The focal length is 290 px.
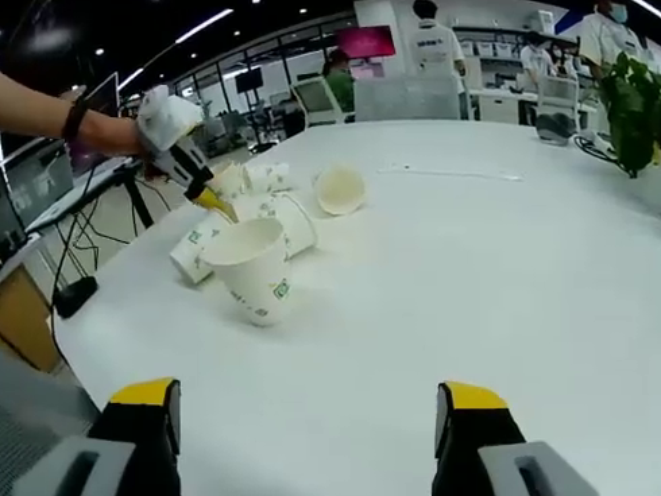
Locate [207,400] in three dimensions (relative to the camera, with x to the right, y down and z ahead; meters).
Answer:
(-0.099, 0.127, 0.195)

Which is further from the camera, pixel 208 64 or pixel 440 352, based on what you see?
pixel 208 64

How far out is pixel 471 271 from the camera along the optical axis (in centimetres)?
27.6

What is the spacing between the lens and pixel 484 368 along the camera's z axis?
0.183 metres

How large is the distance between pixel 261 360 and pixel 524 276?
0.275m

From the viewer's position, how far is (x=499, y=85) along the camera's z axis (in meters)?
3.557

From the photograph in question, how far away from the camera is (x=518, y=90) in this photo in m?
2.212

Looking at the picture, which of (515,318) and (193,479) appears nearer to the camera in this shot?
(193,479)

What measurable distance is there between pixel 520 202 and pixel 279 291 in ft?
1.266

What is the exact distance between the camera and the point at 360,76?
8.604ft

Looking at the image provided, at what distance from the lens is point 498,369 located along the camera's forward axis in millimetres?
178

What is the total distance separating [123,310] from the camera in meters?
0.312

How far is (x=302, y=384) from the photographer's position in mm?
203

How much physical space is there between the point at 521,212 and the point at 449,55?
2121mm

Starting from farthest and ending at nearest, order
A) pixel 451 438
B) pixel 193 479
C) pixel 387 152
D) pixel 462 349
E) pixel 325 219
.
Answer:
pixel 387 152 → pixel 325 219 → pixel 462 349 → pixel 193 479 → pixel 451 438

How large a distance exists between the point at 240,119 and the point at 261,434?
5318mm

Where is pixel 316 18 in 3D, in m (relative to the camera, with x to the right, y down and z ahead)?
(-0.152, -4.327, 4.066)
